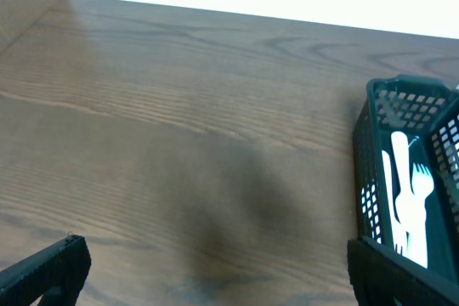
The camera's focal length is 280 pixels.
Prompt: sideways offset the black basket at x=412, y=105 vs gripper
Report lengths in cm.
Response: 27.3 cm to the right

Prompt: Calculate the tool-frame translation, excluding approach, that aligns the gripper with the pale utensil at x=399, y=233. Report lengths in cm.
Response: 22.2 cm to the right; 15.7 cm down

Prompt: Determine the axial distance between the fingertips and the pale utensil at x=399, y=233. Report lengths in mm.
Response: ~181 mm

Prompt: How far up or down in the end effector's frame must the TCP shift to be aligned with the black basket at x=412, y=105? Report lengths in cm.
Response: 3.5 cm down

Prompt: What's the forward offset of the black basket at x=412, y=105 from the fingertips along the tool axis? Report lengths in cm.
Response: ~29.7 cm

